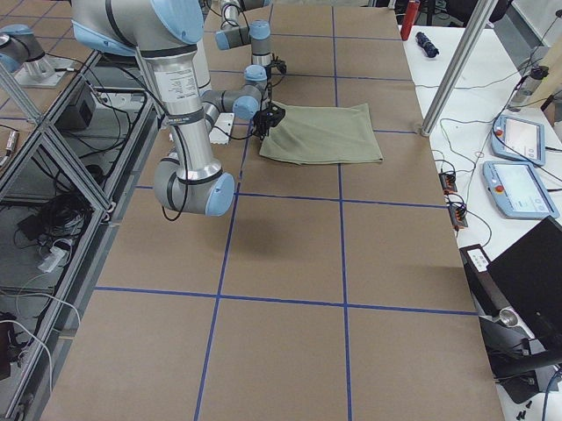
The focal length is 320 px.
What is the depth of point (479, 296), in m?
1.106
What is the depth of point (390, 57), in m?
1.803
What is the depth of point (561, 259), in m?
0.773
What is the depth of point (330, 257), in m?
1.095
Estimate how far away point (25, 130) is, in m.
1.487
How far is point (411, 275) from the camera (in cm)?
106.2
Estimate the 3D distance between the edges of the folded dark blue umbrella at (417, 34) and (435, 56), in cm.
24.4
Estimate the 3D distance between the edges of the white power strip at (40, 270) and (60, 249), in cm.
16.4
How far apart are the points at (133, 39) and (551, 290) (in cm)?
112.7
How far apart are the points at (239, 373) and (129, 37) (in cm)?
85.6
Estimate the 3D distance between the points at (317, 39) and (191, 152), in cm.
150.1
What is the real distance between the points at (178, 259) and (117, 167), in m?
1.503
